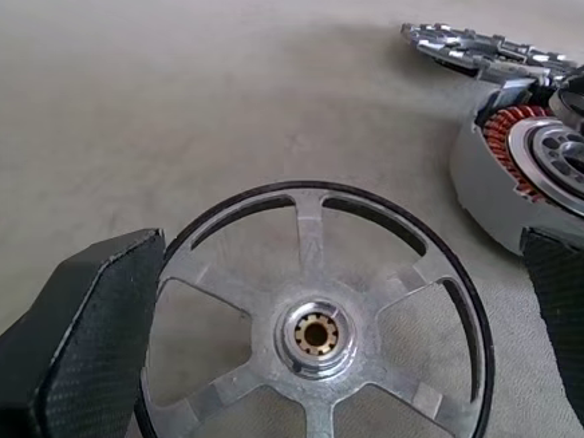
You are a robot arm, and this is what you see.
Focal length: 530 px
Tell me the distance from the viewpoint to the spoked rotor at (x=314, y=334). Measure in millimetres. 118 mm
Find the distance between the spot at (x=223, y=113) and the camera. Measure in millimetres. 209 mm
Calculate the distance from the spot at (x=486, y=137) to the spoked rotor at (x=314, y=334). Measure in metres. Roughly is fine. 0.12 m
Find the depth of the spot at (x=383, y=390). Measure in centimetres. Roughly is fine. 12 cm
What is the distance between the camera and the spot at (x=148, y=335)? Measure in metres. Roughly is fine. 0.09 m
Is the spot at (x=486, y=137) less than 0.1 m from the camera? no
